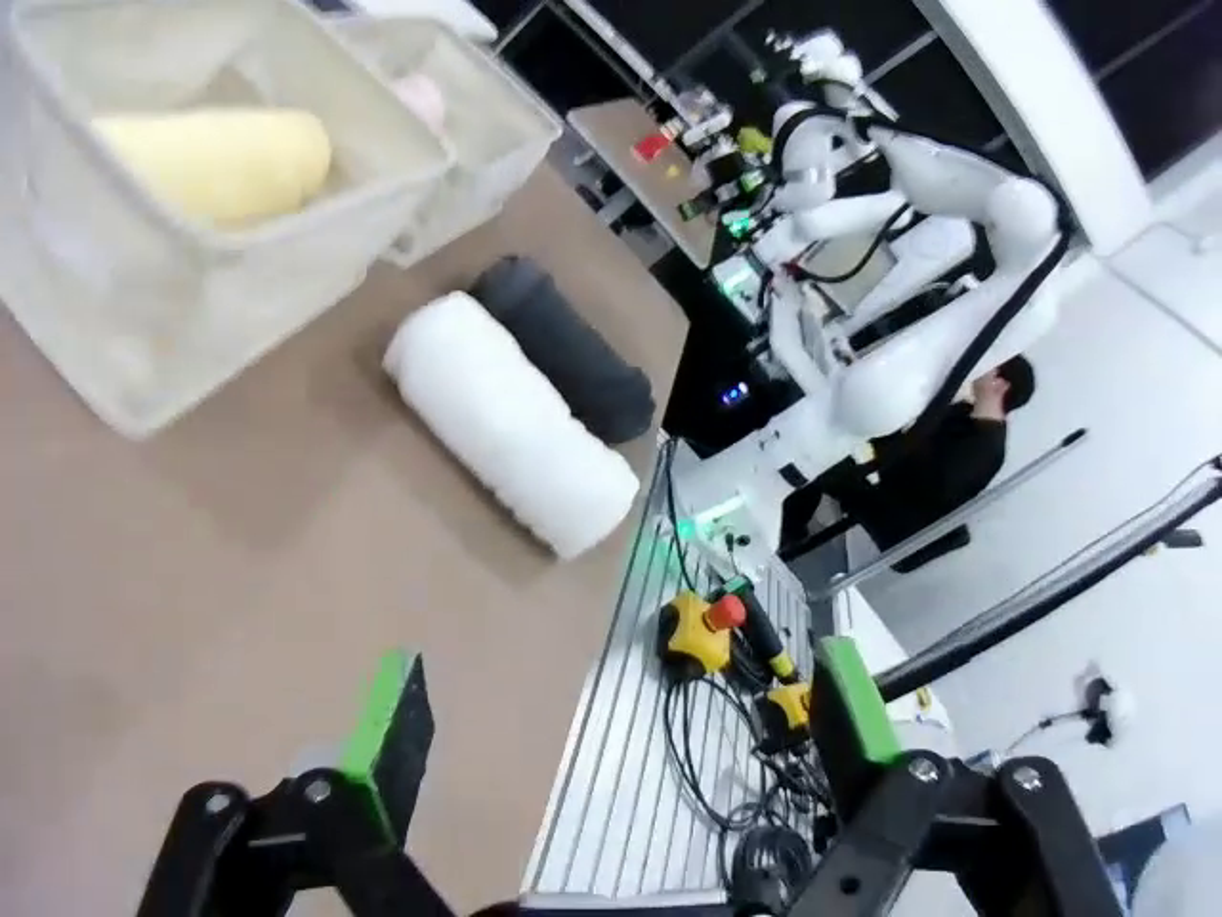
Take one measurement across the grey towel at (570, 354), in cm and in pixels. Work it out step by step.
Actual size ≈ 20.5 cm
Opposite edges: (488, 270), (644, 430)
Apparent size = √((644 − 488)² + (430 − 270)²) = 223 px
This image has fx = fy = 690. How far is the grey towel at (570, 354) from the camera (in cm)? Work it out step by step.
Depth = focal length × actual size / apparent size = 690 × 20.5 / 223 = 63.4 cm
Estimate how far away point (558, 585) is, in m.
0.51
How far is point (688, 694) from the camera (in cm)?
79.6
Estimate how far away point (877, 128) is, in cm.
89.2
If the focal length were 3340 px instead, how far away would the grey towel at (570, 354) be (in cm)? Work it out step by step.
Depth = focal length × actual size / apparent size = 3340 × 20.5 / 223 = 307.0 cm
